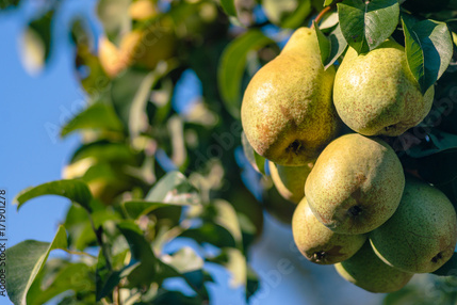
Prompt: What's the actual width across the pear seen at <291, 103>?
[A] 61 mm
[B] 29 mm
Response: A

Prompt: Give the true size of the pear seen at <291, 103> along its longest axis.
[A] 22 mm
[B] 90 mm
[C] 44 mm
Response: B

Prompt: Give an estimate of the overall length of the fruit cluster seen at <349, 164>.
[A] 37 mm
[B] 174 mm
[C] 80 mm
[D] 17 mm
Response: B

